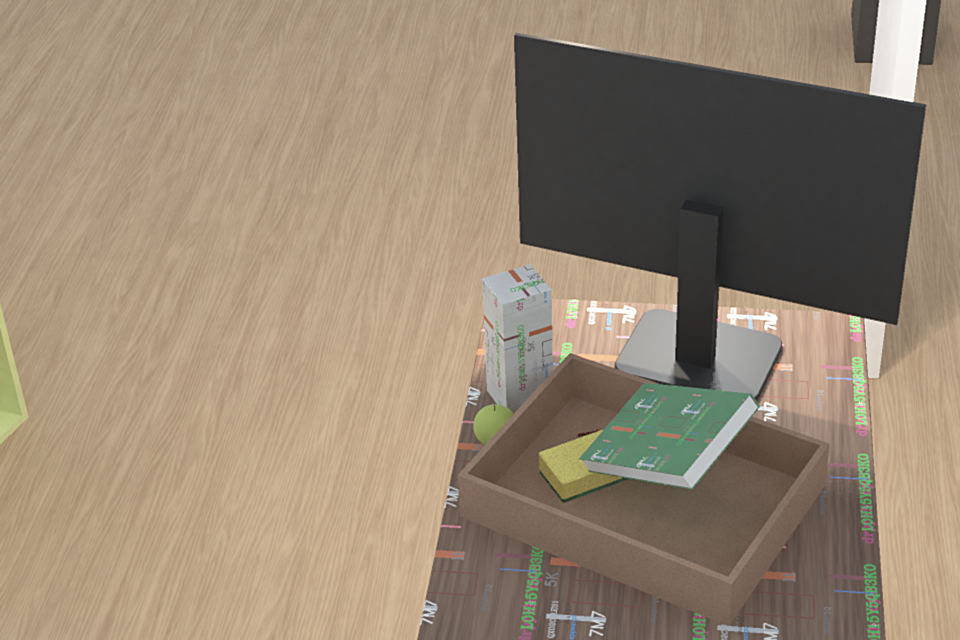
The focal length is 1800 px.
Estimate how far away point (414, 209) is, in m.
4.60
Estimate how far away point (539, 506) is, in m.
2.33
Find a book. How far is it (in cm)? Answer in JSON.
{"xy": [669, 434], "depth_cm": 233.4}
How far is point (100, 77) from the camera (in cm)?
520.3
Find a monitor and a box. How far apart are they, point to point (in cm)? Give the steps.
Monitor: pixel (715, 195), depth ≈ 249.3 cm
Box: pixel (517, 334), depth ≈ 250.7 cm
Difference in the image plane ≈ 33.5 cm
Depth difference = 250.7 - 249.3 = 1.4 cm
Total distance = sqrt(difference in the image plane^2 + depth difference^2) = sqrt(33.5^2 + 1.4^2) = 33.5 cm
